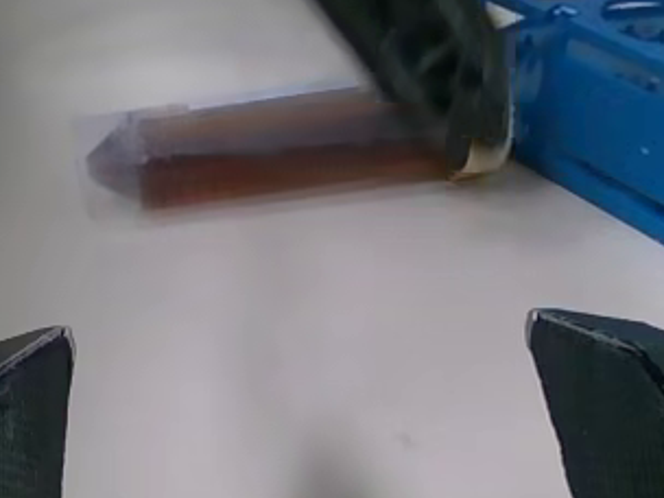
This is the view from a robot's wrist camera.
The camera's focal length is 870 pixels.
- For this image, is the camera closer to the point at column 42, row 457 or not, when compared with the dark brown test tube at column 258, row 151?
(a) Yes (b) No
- a
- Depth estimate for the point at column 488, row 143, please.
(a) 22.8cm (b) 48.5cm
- a
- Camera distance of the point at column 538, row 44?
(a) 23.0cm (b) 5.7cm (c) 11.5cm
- a
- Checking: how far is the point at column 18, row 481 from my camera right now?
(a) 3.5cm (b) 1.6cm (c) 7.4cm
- c
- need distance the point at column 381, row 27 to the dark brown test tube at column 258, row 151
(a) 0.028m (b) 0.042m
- b
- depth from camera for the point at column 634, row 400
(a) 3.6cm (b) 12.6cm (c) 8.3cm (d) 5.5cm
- c
